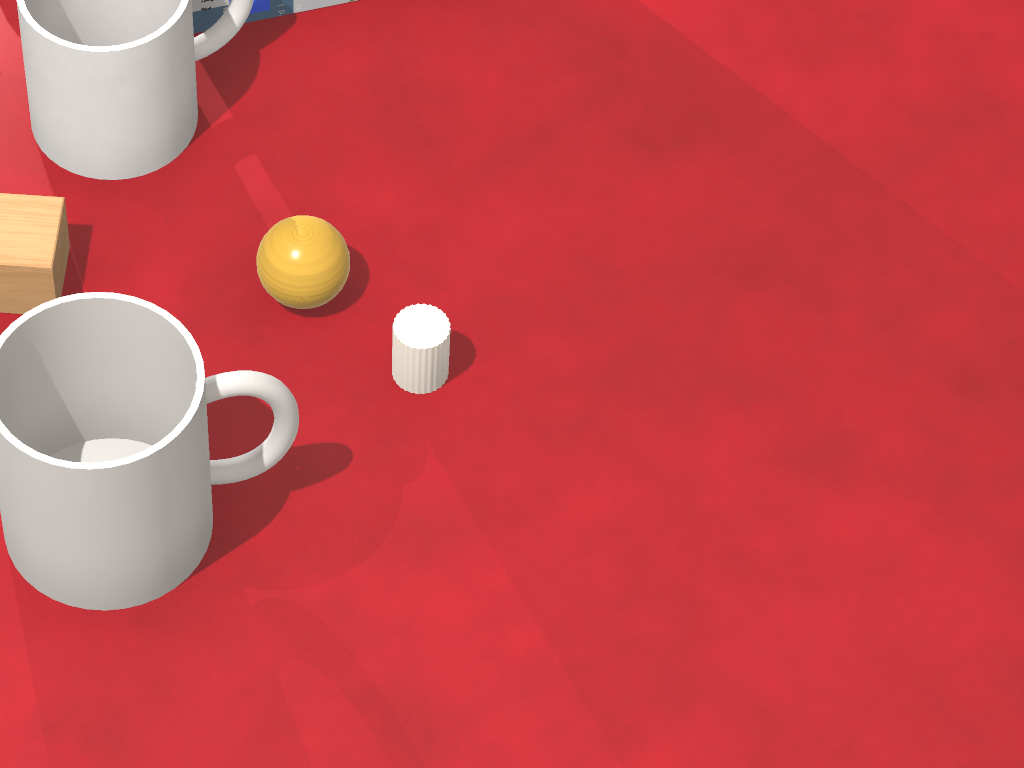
Please compute the straight-line distance between the cap at (x=420, y=348) and the mug at (x=105, y=409).
about 0.13 meters
What depth would a depth sensor at the camera report for the ball at (x=303, y=262)?
about 1.33 meters
Checking: how far is the cap at (x=420, y=348) from my camera right now?
about 1.31 meters
Range to pixel (x=117, y=52)?
about 1.33 meters
what depth is pixel (x=301, y=96) at
about 1.43 meters
Camera-to-pixel (x=79, y=364) range?
about 1.26 meters
The mug at (x=105, y=409) — depth?
about 1.29 meters
